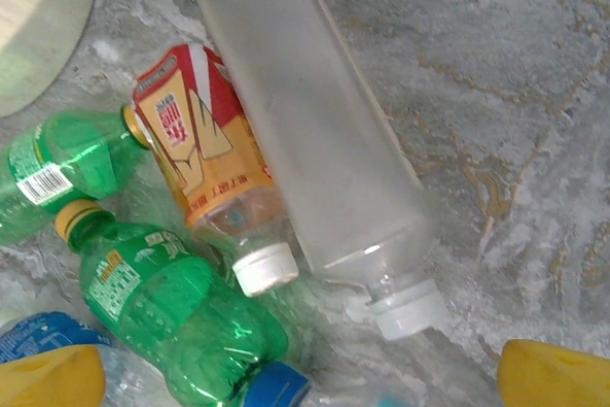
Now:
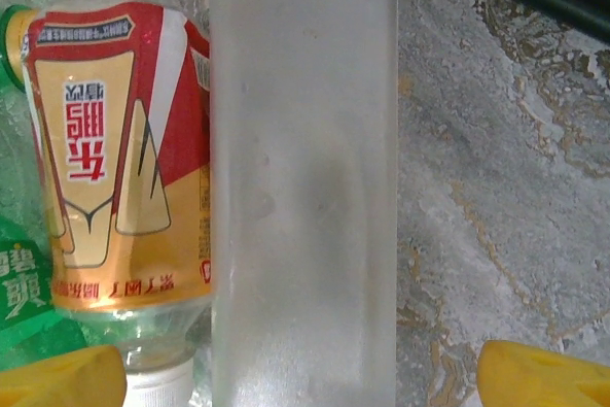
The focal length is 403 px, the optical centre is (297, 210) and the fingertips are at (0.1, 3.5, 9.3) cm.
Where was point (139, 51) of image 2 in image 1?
[183, 67]
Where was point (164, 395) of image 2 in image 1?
[273, 262]
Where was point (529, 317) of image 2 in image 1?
[526, 110]
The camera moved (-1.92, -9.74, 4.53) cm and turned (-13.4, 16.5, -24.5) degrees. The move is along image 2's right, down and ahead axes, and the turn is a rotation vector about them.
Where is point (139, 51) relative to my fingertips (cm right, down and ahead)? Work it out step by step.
In image 1: (183, 67)
Lens distortion: small
Corrected for the turn = (183, 67) rotated by (13.4, -16.5, 24.5) degrees = (135, -150)
Parallax in y = -150 - 51 = -201 px
Pixels from centre = -150 - 210 = -360 px
Depth = (focal length × move down - pixels from centre × move ahead) / parallax = (403 × (-9.74) - (-360) × 4.53) / (-201) = (-3925.22 - (-1630.8)) / (-201) = -2294.42 / (-201) = 11.4 cm
Right of the camera = (x - centre x) × depth / focal length = (139 - 297) × 11.4 / 403 = -4.5 cm
Down from the camera = (y - centre y) × depth / focal length = (51 - 210) × 11.4 / 403 = -4.5 cm
From the fingertips = (right, down, depth) - fingertips = (-4.5, -4.5, 11.4) - (0.1, 3.5, 9.3) = (-4.6, -8.0, 2.1) cm
Would closing now pinch that exact spot? no
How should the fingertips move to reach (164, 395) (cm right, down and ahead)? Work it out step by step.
In image 1: (273, 262)
Lens distortion: small
Corrected for the turn = (273, 262) rotated by (13.4, -16.5, 24.5) degrees = (154, 128)
Parallax in y = 128 - 395 = -267 px
Pixels from centre = 128 - 210 = -82 px
Depth = (focal length × move down - pixels from centre × move ahead) / parallax = (403 × (-9.74) - (-82) × 4.53) / (-267) = (-3925.22 - (-371.46)) / (-267) = -3553.76 / (-267) = 13.3 cm
Right of the camera = (x - centre x) × depth / focal length = (164 - 297) × 13.3 / 403 = -4.4 cm
Down from the camera = (y - centre y) × depth / focal length = (395 - 210) × 13.3 / 403 = 6.1 cm
From the fingertips = (right, down, depth) - fingertips = (-4.4, 6.1, 13.3) - (0.1, 3.5, 9.3) = (-4.5, 2.6, 4.0) cm
Would closing now pinch that exact spot? no
